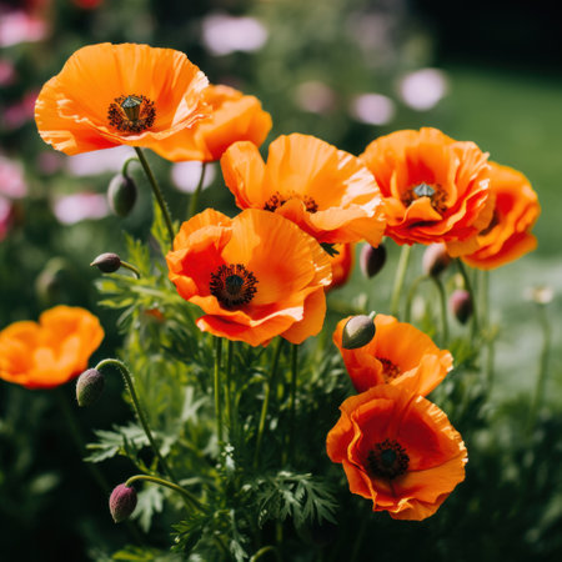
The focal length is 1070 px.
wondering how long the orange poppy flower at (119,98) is 75 mm
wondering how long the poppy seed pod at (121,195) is 20 mm
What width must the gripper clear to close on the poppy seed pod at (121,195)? 13 mm
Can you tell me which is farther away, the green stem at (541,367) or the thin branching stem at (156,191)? The green stem
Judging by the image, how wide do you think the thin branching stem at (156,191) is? 3 mm
